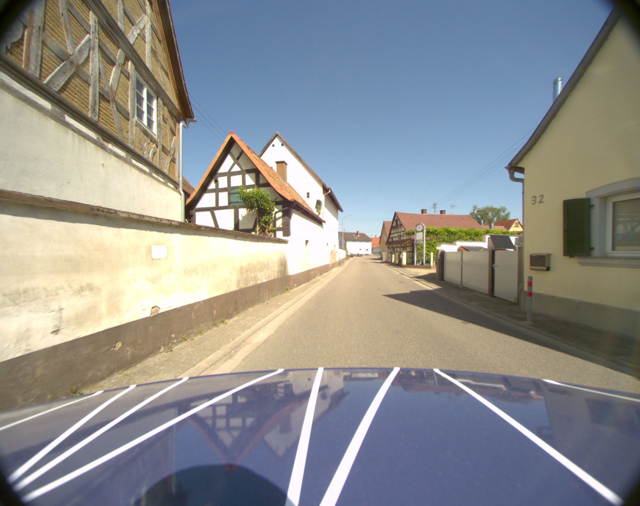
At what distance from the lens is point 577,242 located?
15.2ft

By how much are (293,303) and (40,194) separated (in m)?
5.63

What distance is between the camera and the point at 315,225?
12.4 metres

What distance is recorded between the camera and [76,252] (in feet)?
7.60

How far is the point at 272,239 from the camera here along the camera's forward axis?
28.4 ft

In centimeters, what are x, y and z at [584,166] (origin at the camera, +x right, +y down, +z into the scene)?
(527, -178, 449)

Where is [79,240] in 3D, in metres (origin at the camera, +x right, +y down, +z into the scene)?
(-2.51, -0.16, 2.33)

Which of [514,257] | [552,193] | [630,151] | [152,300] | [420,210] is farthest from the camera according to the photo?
[420,210]

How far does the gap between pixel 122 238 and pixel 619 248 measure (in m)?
8.25

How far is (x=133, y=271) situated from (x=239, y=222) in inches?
252

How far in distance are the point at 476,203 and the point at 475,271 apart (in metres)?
82.0

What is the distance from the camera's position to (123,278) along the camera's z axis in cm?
276

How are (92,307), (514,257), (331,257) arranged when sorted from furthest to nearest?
(331,257) > (514,257) > (92,307)

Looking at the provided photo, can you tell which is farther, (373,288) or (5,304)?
(373,288)

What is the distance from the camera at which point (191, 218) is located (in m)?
9.52

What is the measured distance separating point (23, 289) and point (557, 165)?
28.5 feet

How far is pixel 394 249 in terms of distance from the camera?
109 feet

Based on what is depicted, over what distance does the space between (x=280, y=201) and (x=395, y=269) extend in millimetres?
12302

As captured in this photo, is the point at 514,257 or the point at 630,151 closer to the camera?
the point at 630,151

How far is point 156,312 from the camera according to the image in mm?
3178

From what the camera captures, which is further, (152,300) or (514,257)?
(514,257)

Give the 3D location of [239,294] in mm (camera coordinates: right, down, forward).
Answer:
(-1924, 924, 5291)

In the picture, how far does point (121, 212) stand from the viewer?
491 centimetres
